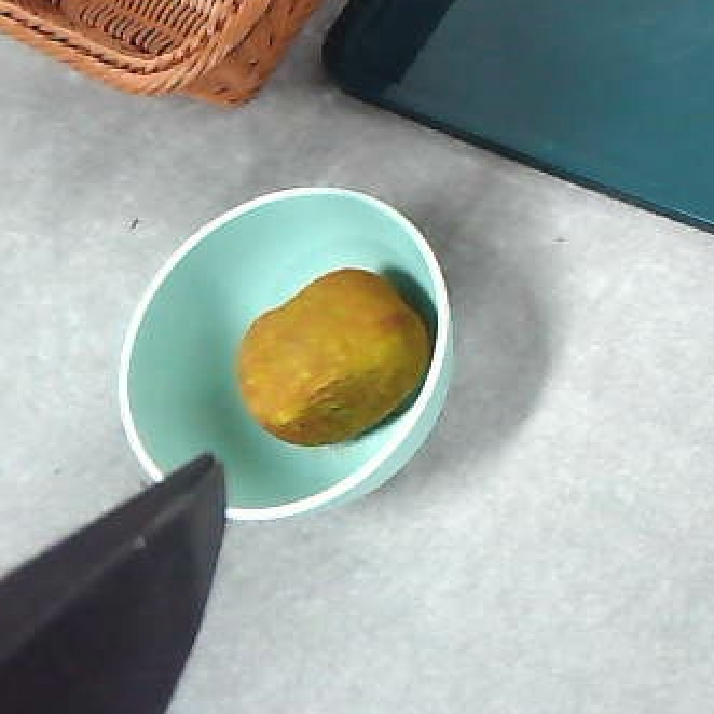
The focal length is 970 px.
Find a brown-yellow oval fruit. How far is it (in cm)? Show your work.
Pixel: (333, 361)
Endpoints: (252, 414), (410, 308)
Size in pixels = √((410 - 252)² + (414 - 308)²) = 190 px
Real size ≈ 6.6 cm
Depth = focal length × real size / size in pixels = 970 × 6.6 / 190 = 33.7 cm
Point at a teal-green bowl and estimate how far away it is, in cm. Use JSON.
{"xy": [275, 242], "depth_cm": 37.7}
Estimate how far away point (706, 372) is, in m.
0.351
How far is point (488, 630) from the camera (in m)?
0.330
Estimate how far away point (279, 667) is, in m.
0.342
